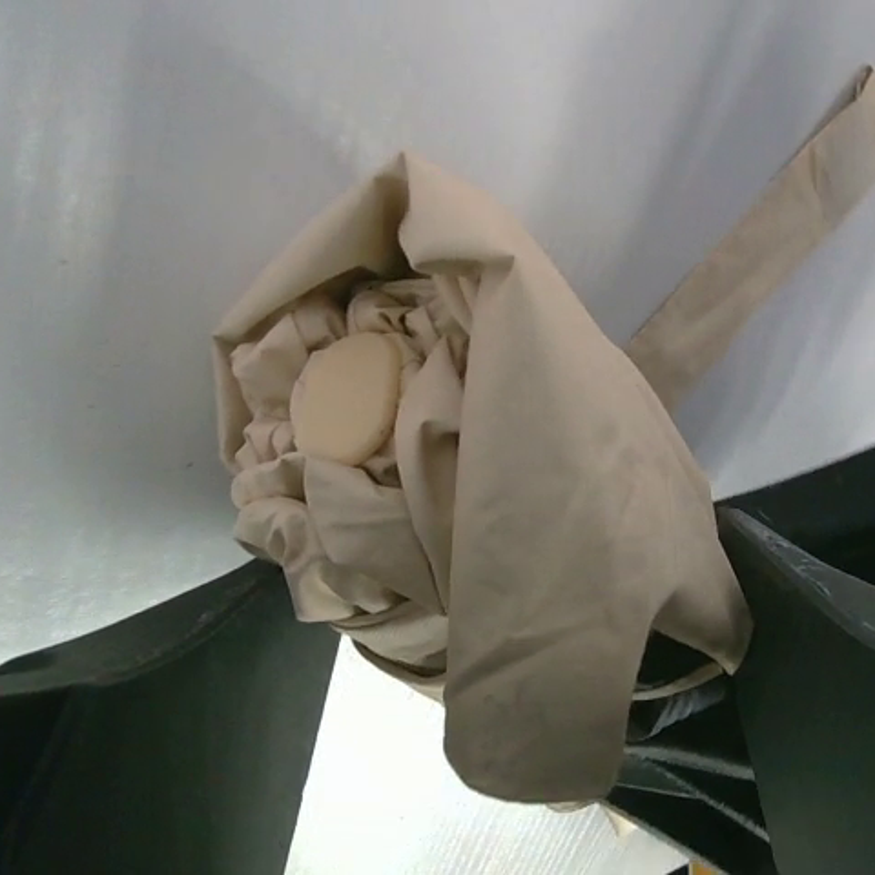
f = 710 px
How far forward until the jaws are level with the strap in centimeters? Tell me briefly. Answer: Estimated 7.9 centimeters.
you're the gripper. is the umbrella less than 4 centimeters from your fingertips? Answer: no
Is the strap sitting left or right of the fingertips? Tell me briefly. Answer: Confirmed: right.
